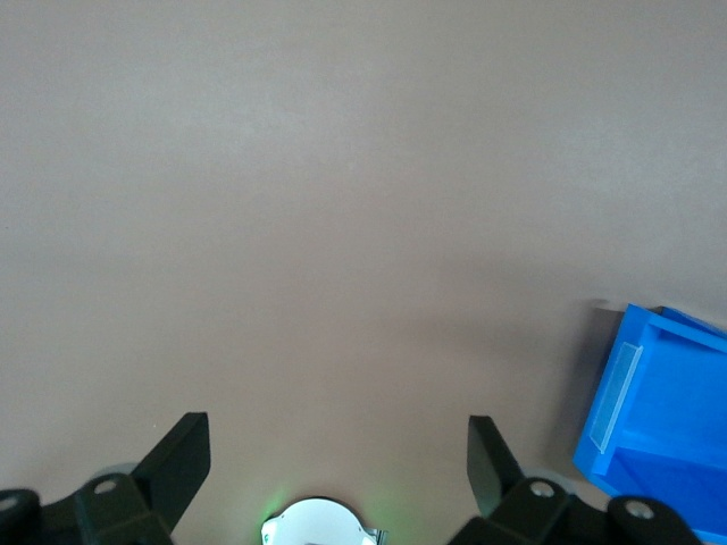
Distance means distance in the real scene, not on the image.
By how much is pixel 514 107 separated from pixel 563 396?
0.400 metres

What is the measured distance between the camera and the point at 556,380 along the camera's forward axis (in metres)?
0.614

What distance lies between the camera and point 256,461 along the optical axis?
2.173 feet

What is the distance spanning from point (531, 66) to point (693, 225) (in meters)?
0.293

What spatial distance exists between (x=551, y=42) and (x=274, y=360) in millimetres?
547

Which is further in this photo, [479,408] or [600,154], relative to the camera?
[479,408]

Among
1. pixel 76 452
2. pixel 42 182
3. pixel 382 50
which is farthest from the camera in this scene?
pixel 76 452

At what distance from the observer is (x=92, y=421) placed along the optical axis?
0.659m

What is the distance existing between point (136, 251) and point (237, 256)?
5.58 inches

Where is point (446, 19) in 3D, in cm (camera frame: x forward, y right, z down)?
(52.9, 9.7, -31.2)

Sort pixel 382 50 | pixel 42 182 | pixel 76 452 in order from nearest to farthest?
pixel 382 50
pixel 42 182
pixel 76 452

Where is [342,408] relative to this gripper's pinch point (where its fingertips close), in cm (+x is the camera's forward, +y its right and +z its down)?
(47.4, -2.5, 12.7)

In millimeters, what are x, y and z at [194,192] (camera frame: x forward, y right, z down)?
(582, -229, -113)

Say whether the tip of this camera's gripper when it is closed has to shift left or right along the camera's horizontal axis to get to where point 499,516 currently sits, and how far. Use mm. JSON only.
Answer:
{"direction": "right", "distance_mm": 38}

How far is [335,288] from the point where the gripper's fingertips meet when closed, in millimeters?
441

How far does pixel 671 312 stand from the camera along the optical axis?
58.2 cm

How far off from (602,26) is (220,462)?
0.786 m

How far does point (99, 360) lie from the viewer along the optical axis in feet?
2.096

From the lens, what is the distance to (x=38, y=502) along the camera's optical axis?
0.338ft

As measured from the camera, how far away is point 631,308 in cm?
57.8

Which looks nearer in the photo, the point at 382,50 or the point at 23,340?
the point at 382,50

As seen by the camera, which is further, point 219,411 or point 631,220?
point 219,411

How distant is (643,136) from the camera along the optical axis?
54.6cm

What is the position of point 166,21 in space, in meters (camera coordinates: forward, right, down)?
(0.541, -0.249, -0.318)

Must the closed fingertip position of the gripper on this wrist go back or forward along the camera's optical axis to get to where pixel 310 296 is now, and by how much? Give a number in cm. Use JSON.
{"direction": "forward", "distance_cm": 44.1}

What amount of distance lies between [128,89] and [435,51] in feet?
1.284

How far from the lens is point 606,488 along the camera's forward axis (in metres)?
0.562
